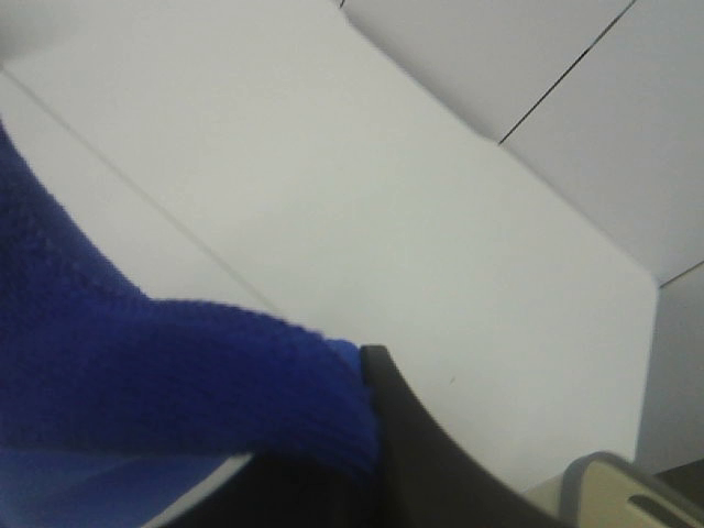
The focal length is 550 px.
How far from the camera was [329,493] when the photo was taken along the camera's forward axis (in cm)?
6.7

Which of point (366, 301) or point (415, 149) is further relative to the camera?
point (415, 149)

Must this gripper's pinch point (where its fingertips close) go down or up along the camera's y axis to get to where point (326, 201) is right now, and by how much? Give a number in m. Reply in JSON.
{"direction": "up", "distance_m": 0.088}

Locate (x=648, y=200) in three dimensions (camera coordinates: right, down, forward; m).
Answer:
(0.436, -0.065, 0.818)

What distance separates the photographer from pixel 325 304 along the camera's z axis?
637 millimetres

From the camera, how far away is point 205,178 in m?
0.662

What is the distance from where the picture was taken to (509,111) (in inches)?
33.20

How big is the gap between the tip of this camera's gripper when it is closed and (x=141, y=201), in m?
0.549

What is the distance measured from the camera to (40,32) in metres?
0.671

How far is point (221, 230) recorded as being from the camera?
63.2 centimetres

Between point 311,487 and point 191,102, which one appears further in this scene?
point 191,102

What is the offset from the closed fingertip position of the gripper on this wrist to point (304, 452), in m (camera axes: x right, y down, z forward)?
(-0.007, -0.002, -0.043)

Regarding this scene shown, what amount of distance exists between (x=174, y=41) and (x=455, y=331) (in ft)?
1.790

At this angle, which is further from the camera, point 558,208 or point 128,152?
point 558,208

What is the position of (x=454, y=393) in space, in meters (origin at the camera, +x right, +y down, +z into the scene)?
(0.118, 0.171, 0.636)

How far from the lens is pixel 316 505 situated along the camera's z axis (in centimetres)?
6.4

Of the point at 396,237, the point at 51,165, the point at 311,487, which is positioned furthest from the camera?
the point at 396,237

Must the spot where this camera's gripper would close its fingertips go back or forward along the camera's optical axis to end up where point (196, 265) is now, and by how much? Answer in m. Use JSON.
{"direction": "forward", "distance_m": 0.477}

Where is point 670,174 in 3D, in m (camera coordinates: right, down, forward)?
(0.447, -0.099, 0.781)

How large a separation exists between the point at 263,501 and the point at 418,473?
2.0 cm

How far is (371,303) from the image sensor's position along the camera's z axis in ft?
2.180

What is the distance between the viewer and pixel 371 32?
88.3 cm

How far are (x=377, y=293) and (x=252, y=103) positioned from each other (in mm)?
319

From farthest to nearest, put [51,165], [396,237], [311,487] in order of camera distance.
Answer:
[396,237] → [51,165] → [311,487]

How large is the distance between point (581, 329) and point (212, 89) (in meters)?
0.610

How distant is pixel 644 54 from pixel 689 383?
0.464 metres

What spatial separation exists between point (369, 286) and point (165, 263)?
23.9 cm
